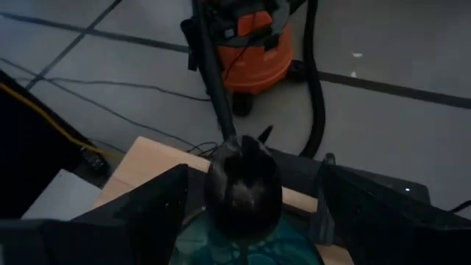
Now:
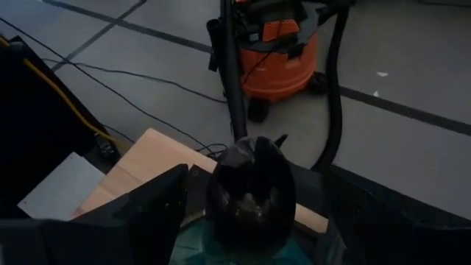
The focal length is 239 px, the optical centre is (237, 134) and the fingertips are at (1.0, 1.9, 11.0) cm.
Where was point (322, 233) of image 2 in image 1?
[314, 213]
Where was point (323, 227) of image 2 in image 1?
[313, 207]
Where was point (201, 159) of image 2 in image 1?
[193, 159]
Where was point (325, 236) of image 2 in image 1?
[316, 215]
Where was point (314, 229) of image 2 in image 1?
[305, 209]
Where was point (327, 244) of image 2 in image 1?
[318, 221]
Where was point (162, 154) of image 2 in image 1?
[155, 160]
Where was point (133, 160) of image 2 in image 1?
[128, 170]
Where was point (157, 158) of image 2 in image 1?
[151, 165]
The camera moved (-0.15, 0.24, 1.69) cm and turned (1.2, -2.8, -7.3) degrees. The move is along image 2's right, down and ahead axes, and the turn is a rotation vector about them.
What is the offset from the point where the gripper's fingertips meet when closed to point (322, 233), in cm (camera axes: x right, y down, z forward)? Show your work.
Same point in image 1: (314, 213)
Lens distortion: small
With the camera's turn undone = (314, 213) rotated by (-1.2, 2.8, 7.3) degrees = (316, 230)
Parallax in x = 316 − 322 = -6 px, too small to triangulate
Estimated depth ≈ 23.4 cm
Right of the camera = (x − centre x) × depth ÷ focal length = (322 − 237) × 23.4 ÷ 239 = 8.3 cm
Down from the camera = (y − centre y) × depth ÷ focal length = (233 − 134) × 23.4 ÷ 239 = 9.7 cm
From the fingertips = (right, down, depth) − fingertips = (8.3, 9.7, 23.4) − (1.0, 1.9, 11.0) = (7.3, 7.8, 12.4) cm
Is that point where the fingertips would close? no
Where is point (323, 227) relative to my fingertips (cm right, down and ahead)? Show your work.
Same point in image 1: (313, 207)
Lens distortion: small
With the camera's turn undone = (313, 207) rotated by (-1.2, 2.8, 7.3) degrees = (316, 224)
Parallax in x = 316 − 323 = -7 px, too small to triangulate
Estimated depth ≈ 24.4 cm
Right of the camera ≈ 8.9 cm
Down from the camera ≈ 9.6 cm
From the fingertips = (right, down, depth) − fingertips = (8.9, 9.6, 24.4) − (1.0, 1.9, 11.0) = (7.9, 7.7, 13.4) cm
Is that point where the fingertips would close? no
